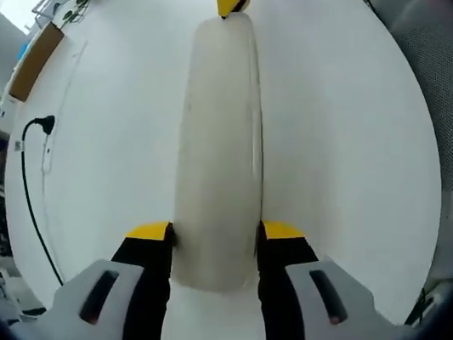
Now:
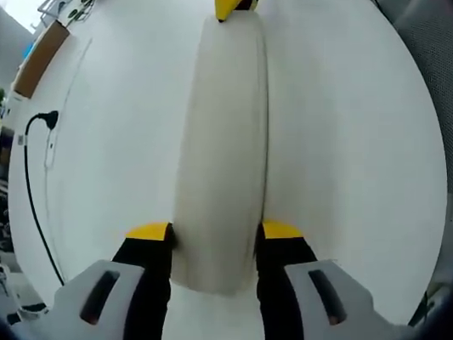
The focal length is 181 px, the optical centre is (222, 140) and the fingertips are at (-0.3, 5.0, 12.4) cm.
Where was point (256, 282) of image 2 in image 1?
[257, 282]
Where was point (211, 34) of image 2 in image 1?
[205, 35]
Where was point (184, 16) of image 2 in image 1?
[178, 18]
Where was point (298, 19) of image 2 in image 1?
[291, 17]
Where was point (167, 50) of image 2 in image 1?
[163, 53]
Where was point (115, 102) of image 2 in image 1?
[112, 106]
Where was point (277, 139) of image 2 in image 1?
[272, 140]
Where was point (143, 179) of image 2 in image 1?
[142, 183]
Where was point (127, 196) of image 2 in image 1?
[127, 200]
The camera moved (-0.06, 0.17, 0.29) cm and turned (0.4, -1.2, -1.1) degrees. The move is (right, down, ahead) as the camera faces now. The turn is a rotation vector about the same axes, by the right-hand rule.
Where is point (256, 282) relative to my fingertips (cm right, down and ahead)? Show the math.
Match in image 1: (257, 282)
Lens distortion: too large to triangulate
Estimated depth ~ 9.6 cm
Right of the camera ~ 2.4 cm
Down from the camera ~ 10.0 cm
From the fingertips = (right, down, depth) - fingertips = (2.4, 10.0, 9.6) - (-0.3, 5.0, 12.4) = (2.7, 5.0, -2.8) cm
Between the fingers? no
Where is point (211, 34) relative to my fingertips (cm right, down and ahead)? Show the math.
Match in image 1: (205, 35)
Lens distortion: too large to triangulate
Estimated depth ~ 13.2 cm
Right of the camera ~ -0.9 cm
Down from the camera ~ -8.9 cm
From the fingertips = (right, down, depth) - fingertips = (-0.9, -8.9, 13.2) - (-0.3, 5.0, 12.4) = (-0.6, -13.9, 0.8) cm
Between the fingers? no
